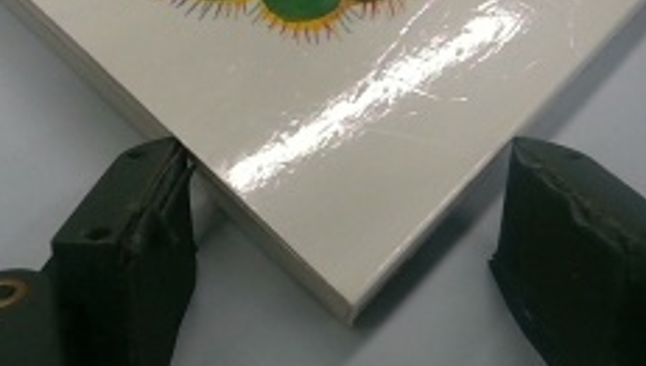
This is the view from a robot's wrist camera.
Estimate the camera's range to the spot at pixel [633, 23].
12.6 cm

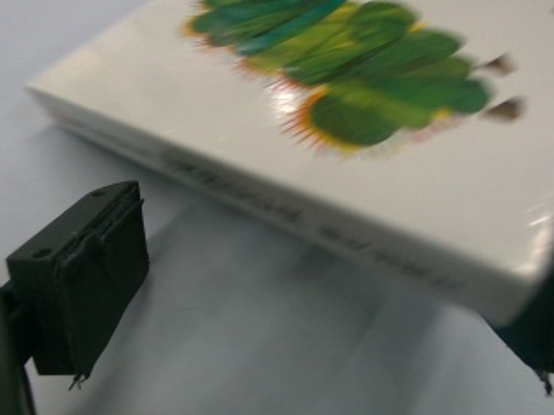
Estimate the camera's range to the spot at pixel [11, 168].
12.6 cm

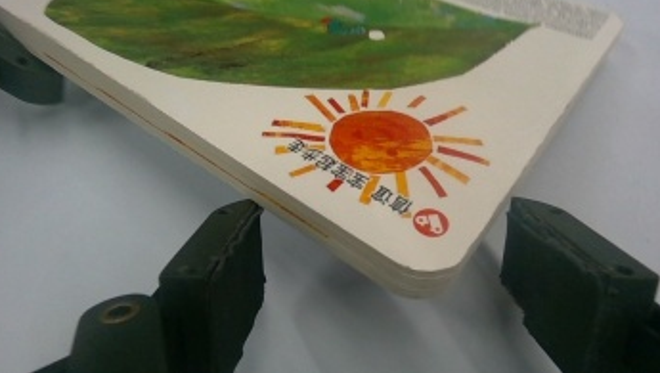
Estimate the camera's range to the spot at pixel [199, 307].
6.7 cm

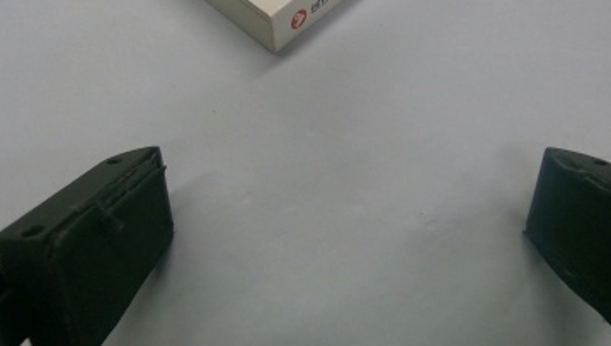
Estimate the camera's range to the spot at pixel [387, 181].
9.8 cm

